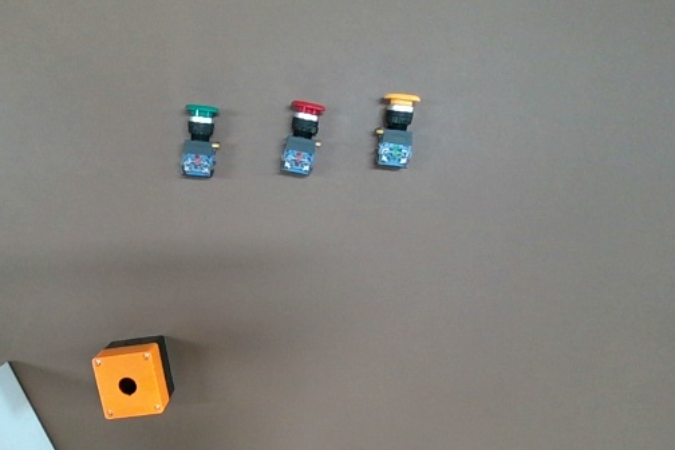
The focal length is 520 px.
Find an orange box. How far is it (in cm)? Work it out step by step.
Pixel: (130, 370)
Edge pixels: (97, 384), (170, 371)
Apparent span = sqrt((170 - 97)^2 + (384 - 371)^2) = 74 px
Actual span ≈ 8.5 cm
Depth = focal length * actual span / apparent span = 520 * 8.5 / 74 = 59.7 cm
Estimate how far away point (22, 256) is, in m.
0.641
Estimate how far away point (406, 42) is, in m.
0.566
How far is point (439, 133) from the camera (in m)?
0.585
